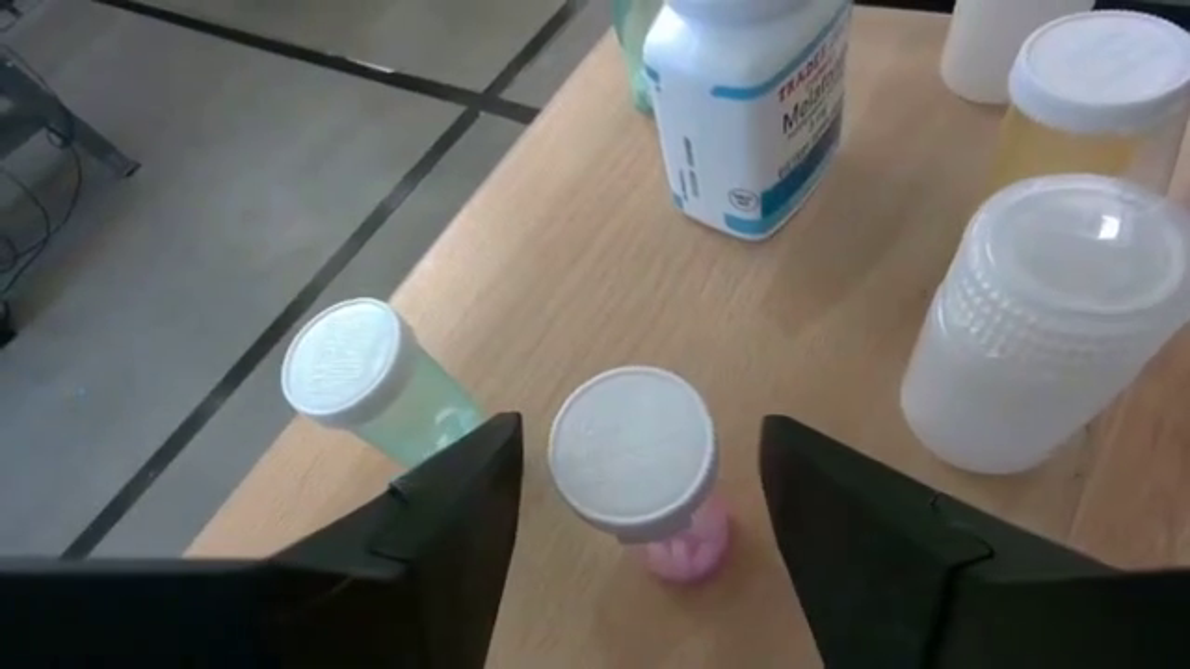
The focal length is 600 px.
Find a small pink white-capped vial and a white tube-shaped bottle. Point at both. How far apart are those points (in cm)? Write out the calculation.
Small pink white-capped vial: pixel (634, 458), depth ≈ 9.1 cm
White tube-shaped bottle: pixel (1010, 26), depth ≈ 16.6 cm
Offset in the image plane ≈ 15.2 cm
Depth offset = 16.6 − 9.1 = 7.5 cm
Total distance = √(offset in the image plane² + depth offset²) = √(15.2² + 7.5²) = 16.9 cm
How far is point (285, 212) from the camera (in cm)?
190.4
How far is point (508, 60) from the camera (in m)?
1.993
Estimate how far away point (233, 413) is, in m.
1.548
